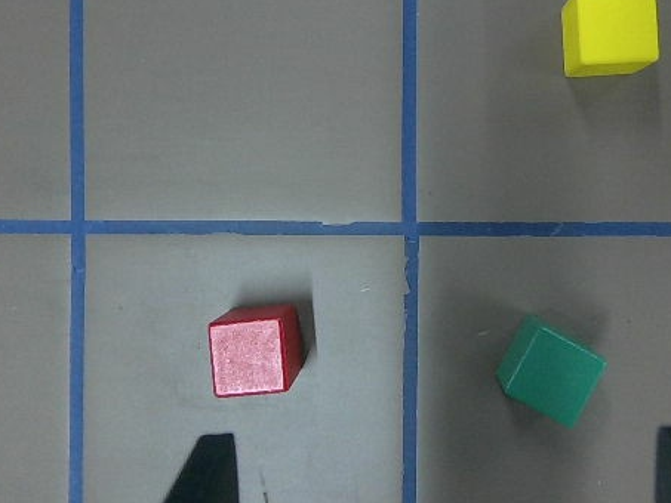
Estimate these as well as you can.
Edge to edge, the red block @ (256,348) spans 6.5 cm.
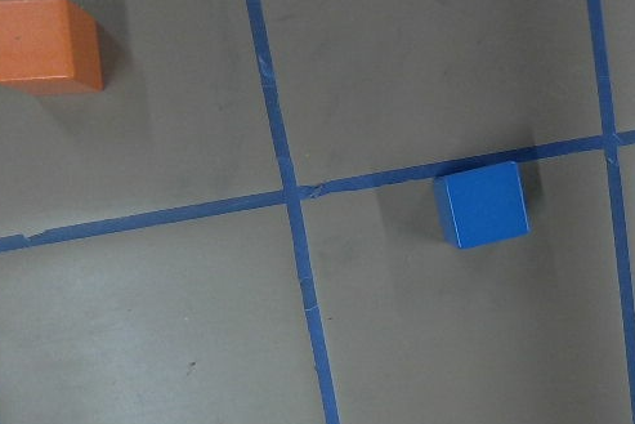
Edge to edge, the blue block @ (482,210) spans 5.8 cm.
